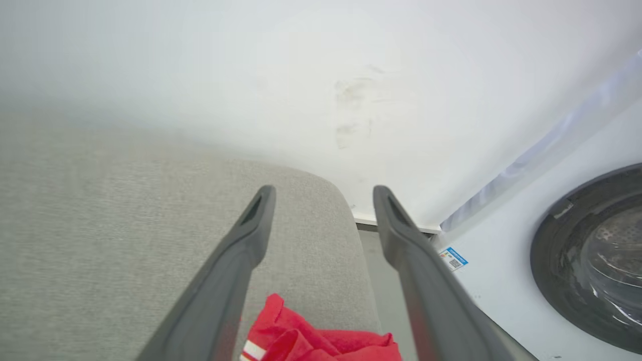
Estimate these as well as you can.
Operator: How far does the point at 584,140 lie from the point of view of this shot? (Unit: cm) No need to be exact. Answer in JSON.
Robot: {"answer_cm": 46}
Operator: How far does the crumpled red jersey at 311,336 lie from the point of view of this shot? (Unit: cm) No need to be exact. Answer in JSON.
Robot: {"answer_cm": 22}
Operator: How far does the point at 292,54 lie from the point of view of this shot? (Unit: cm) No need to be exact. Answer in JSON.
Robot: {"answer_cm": 44}
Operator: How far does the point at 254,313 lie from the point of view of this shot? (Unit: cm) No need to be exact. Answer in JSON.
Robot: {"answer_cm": 25}
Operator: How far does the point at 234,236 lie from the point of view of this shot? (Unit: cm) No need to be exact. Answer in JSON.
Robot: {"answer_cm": 8}
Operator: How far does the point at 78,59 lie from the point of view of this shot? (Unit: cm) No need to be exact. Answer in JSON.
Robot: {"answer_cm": 40}
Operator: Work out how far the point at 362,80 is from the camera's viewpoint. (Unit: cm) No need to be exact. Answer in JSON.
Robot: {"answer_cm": 48}
